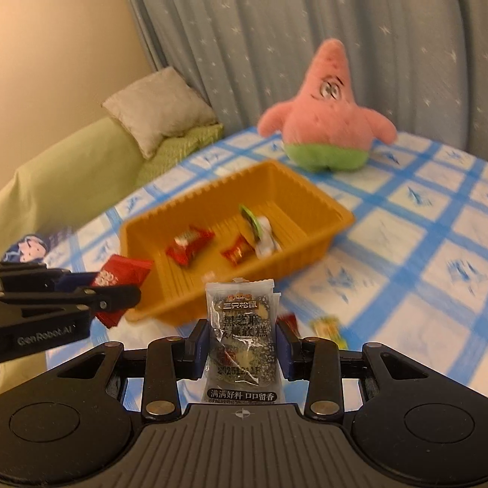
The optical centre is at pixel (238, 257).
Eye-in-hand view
Where would the red candy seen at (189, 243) be in the camera's coordinate system (x right, y down, z forward)? Give x, y, z in inches.
(-3.0, -0.9, 15.6)
From the gripper camera's point of view, where exactly is the pink star plush toy? Please answer with x, y, z in inches using the axes x right, y down, z forward.
(5.4, -8.0, 16.0)
